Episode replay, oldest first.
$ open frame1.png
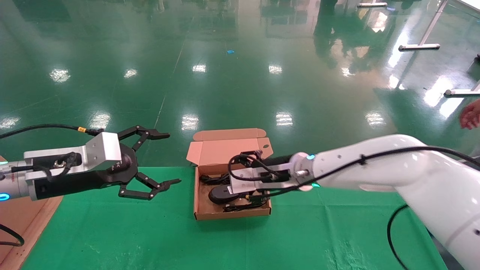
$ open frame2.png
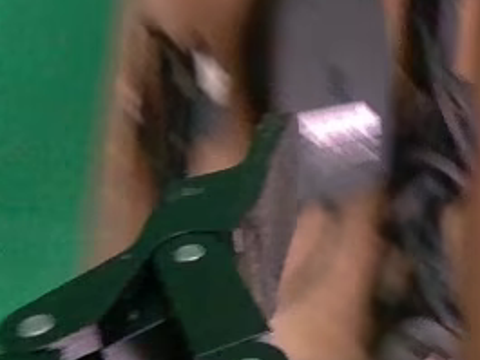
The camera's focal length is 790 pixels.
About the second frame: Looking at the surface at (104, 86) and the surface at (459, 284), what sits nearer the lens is the surface at (104, 86).
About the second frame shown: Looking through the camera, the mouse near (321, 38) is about 30.9 cm away.
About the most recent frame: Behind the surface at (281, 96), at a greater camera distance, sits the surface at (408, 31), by 5.0 cm.
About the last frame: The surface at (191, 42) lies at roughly 31.3 cm from the camera.
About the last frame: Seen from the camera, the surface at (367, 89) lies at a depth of 31.9 cm.
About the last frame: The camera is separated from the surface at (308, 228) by 33.3 cm.
